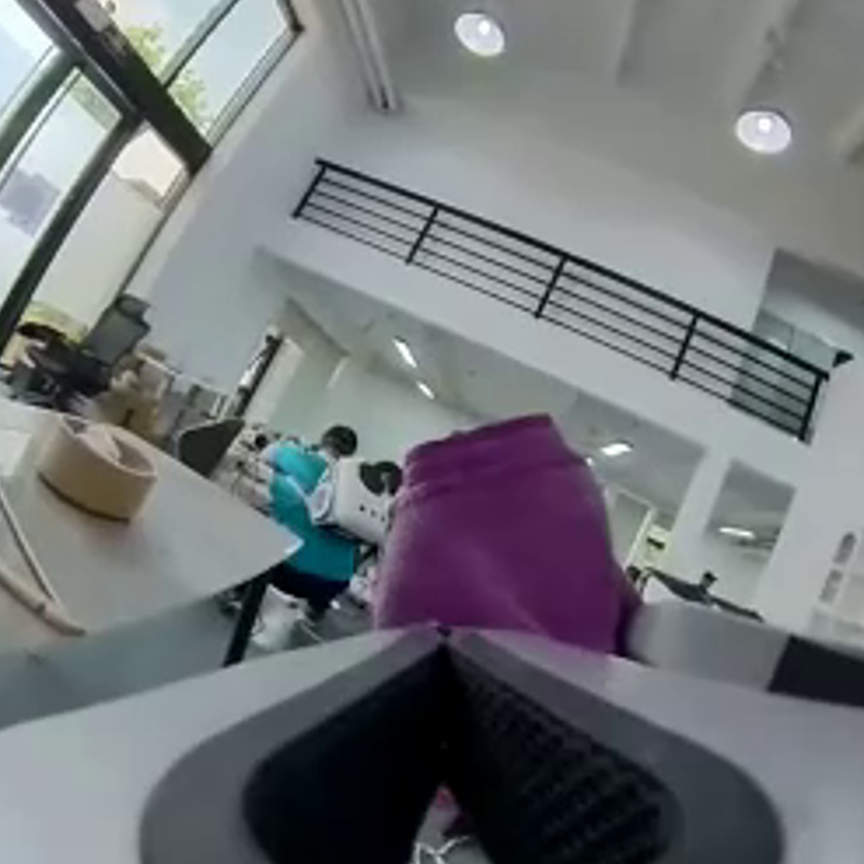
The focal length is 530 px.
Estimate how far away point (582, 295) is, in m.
5.527
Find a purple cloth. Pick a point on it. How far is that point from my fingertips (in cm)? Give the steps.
Where the fingertips would meet: at (468, 610), depth ≈ 11.0 cm
Purple cloth: at (494, 540), depth ≈ 13.3 cm
Ahead = object depth - fingertip depth = 13.3 - 11.0 = 2.3 cm
Right of the fingertips ≈ 0.8 cm
Down from the fingertips ≈ -0.8 cm
Distance = √(ahead² + right² + down²) = √(2.3² + 0.8² + (-0.8)²) = 2.6 cm
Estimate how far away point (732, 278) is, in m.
5.417
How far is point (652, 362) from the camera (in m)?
5.306
